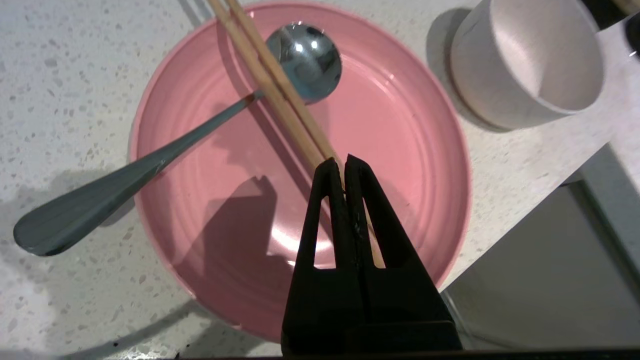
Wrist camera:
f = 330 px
does the camera sit more than 32 cm from the spot at (x=98, y=37)
no

does the camera sit more than 20 cm from the cream bowl at (x=525, y=65)
yes

does the camera sit more than 100 cm from the spot at (x=516, y=294)
no

does the camera sit more than 10 cm from the tabletop at (x=50, y=75)
yes

